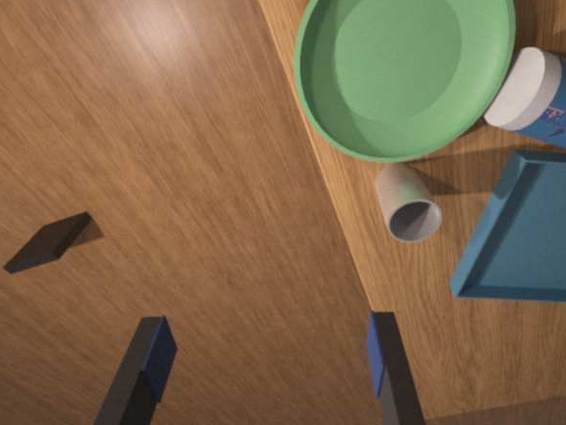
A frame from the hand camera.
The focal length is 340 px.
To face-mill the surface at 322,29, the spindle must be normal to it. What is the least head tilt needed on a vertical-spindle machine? 28°
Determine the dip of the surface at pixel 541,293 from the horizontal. 89°
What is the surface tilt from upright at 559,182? 90°
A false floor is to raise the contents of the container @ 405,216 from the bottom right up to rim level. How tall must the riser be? 0.065 m
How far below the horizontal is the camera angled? 54°
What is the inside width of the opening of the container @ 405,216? 0.046 m
